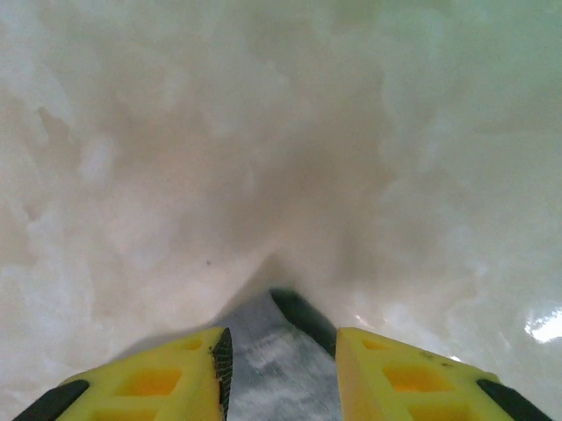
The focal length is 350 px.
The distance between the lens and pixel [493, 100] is 9.1 cm.
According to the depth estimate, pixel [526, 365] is 10.3 cm from the camera.
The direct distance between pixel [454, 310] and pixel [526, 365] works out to 2.7 cm.
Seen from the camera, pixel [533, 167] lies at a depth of 9.2 cm.
